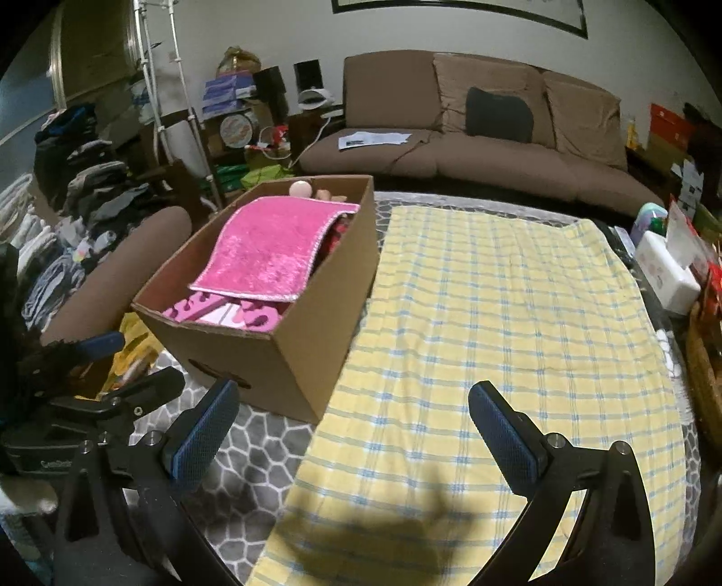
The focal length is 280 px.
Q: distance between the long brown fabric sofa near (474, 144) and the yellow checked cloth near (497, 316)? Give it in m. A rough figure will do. The distance is about 1.01 metres.
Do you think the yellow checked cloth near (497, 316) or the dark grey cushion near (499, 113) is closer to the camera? The yellow checked cloth.
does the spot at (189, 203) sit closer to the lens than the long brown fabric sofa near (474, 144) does yes
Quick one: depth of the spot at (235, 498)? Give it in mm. It's about 209 millimetres away.
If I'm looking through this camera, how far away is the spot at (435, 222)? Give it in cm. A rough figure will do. About 52 centimetres.
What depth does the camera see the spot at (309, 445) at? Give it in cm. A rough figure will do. Looks like 25 centimetres.
